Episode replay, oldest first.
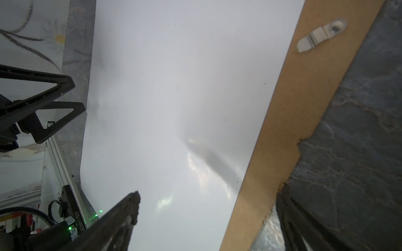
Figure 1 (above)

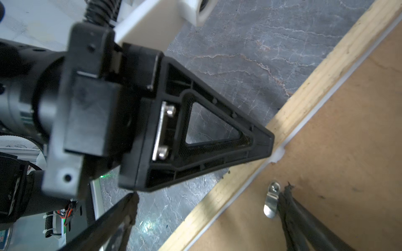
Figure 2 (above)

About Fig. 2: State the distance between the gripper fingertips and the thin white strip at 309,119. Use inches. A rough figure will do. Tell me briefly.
Approximately 4 inches.
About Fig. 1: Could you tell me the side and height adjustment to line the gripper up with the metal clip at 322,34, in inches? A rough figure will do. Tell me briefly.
That's 3 inches right and 4 inches up.
